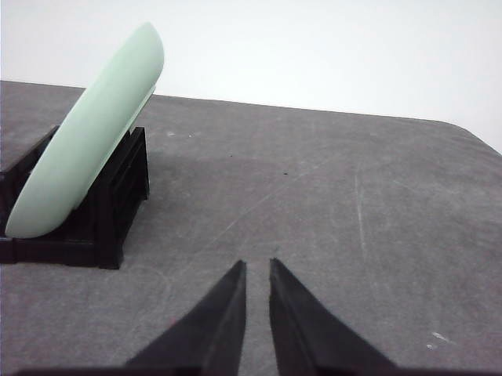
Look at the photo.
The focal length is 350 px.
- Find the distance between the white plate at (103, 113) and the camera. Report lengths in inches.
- 8.4 in.
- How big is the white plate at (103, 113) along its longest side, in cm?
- 17.2 cm.
